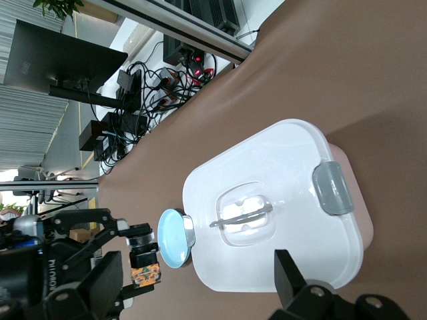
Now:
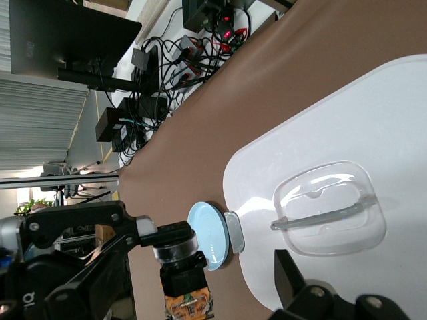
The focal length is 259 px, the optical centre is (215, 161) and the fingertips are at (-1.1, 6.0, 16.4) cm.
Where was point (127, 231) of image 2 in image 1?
[111, 227]
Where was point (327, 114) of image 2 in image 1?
[248, 149]
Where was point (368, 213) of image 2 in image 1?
[268, 216]
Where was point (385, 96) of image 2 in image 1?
[278, 141]
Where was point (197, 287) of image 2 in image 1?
[151, 263]
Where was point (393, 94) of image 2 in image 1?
[282, 141]
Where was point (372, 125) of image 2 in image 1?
[271, 159]
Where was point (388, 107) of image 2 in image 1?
[280, 149]
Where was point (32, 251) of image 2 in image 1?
[52, 236]
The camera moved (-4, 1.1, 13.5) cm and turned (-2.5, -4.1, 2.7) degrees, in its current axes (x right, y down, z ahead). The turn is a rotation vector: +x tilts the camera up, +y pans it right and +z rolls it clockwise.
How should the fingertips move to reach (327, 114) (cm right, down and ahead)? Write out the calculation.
Same point in image 1: (248, 149)
Lens distortion: small
Without the rotation = (248, 149) rotated by (2.5, 4.1, -2.7) degrees = (266, 135)
Shift in x = 266 − 327 = -61 px
Pixels from centre = 266 − 215 = 51 px
Depth = (focal length × move right − pixels from centre × move ahead) / shift = (259 × (-4) − 51 × 13.5) / (-61) = (-1036 − 688.5) / (-61) = -1724.5 / (-61) = 28.3 cm
Right of the camera = (x − centre x) × depth / focal length = (327 − 215) × 28.3 / 259 = 12.2 cm
Down from the camera = (y − centre y) × depth / focal length = (114 − 161) × 28.3 / 259 = -5.1 cm
From the fingertips = (right, down, depth) − fingertips = (12.2, -5.1, 28.3) − (-1.1, 6.0, 16.4) = (13.3, -11.1, 11.9) cm
Between the fingers? no
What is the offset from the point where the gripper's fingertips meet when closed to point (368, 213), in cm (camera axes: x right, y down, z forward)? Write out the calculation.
Same point in image 1: (268, 216)
Lens distortion: small
Without the rotation = (268, 216) rotated by (2.5, 4.1, -2.7) degrees = (289, 202)
Shift in x = 289 − 368 = -79 px
Pixels from centre = 289 − 215 = 74 px
Depth = (focal length × move right − pixels from centre × move ahead) / shift = (259 × (-4) − 74 × 13.5) / (-79) = (-1036 − 999) / (-79) = -2035 / (-79) = 25.8 cm
Right of the camera ≈ 15.5 cm
Down from the camera ≈ 5.3 cm
From the fingertips = (right, down, depth) − fingertips = (15.5, 5.3, 25.8) − (-1.1, 6.0, 16.4) = (16.6, -0.7, 9.4) cm
Between the fingers? no
